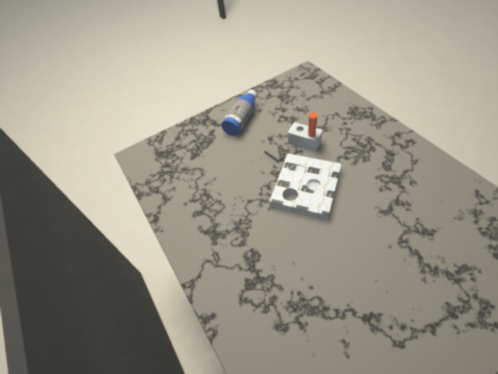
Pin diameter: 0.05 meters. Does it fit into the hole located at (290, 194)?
no
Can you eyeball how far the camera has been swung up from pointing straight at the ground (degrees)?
37
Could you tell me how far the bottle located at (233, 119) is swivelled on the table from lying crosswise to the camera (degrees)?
66
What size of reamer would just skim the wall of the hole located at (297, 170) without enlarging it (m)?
0.04
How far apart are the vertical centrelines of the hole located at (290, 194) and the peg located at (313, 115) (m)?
0.17
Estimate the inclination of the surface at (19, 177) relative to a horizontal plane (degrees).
90
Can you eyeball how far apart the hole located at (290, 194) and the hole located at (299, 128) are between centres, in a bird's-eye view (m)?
0.19
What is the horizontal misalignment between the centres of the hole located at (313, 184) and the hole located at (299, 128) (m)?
0.16
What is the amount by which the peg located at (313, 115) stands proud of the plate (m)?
0.06
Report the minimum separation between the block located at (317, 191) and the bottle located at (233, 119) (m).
0.15
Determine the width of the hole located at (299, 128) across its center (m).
0.02
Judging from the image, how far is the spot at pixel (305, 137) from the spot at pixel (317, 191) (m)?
0.15
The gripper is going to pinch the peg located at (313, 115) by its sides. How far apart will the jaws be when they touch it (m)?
0.02
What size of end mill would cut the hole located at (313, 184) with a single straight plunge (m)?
0.03
